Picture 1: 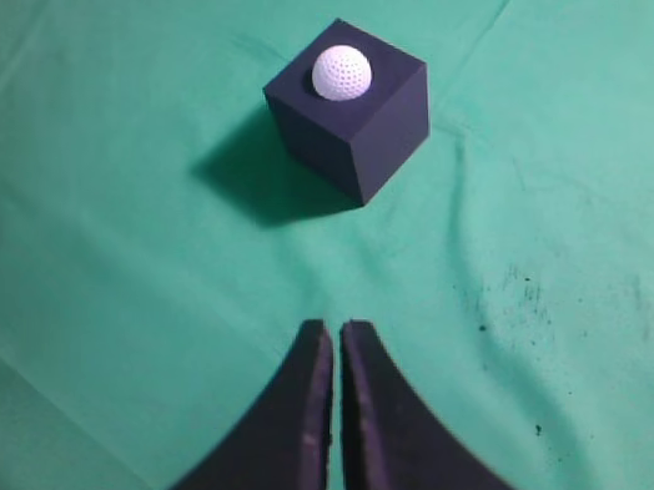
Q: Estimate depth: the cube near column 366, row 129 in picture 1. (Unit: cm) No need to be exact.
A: It's 39 centimetres away.
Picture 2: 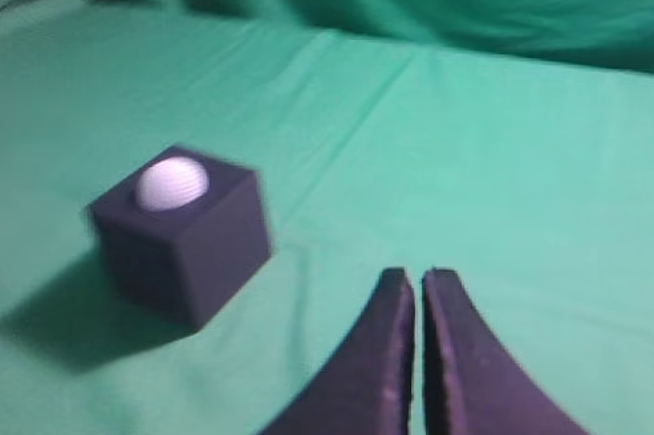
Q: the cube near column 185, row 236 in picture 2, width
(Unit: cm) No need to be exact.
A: Maybe 13 centimetres.
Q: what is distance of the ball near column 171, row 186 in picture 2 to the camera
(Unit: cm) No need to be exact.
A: Close to 43 centimetres.
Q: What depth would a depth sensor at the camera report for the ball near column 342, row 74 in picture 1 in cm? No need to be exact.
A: Roughly 40 centimetres from the viewpoint.
